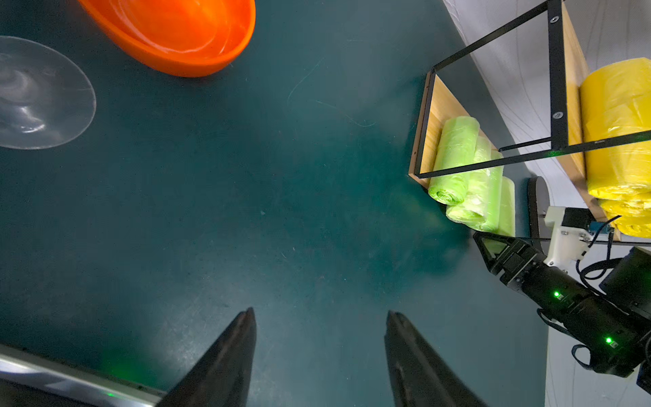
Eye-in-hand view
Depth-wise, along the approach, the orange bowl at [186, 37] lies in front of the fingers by 6.4 in.
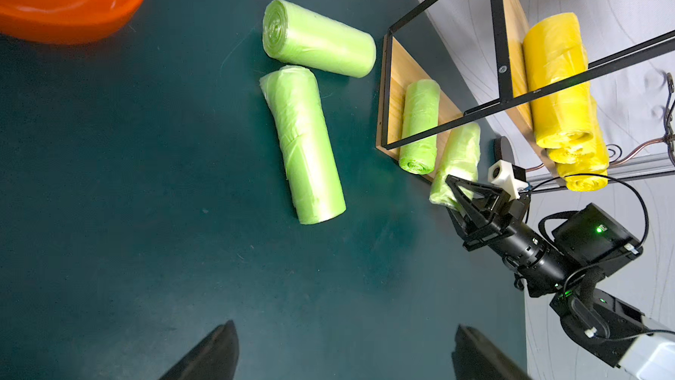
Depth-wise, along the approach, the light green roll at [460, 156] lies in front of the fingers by 11.5 in.
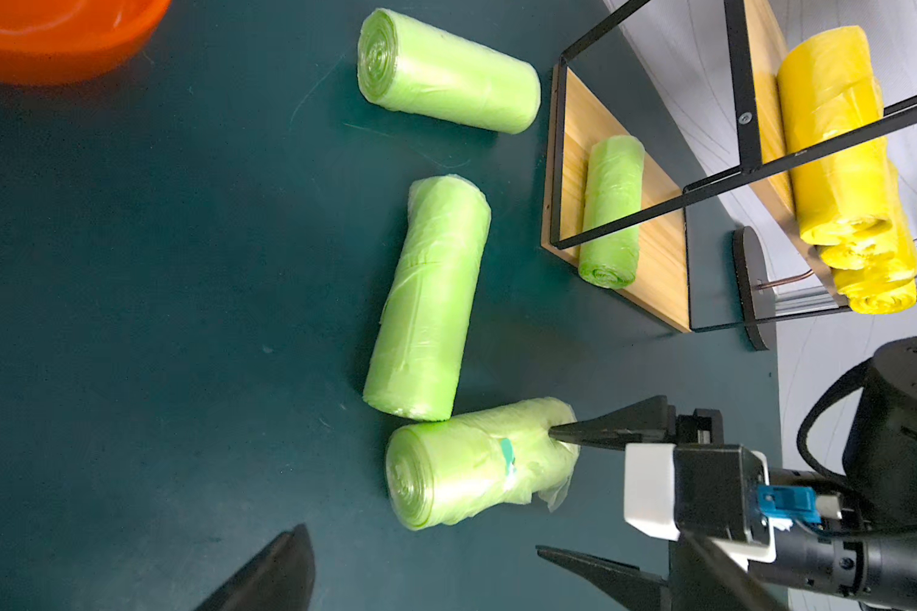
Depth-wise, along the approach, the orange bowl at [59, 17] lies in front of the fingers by 5.4 in.
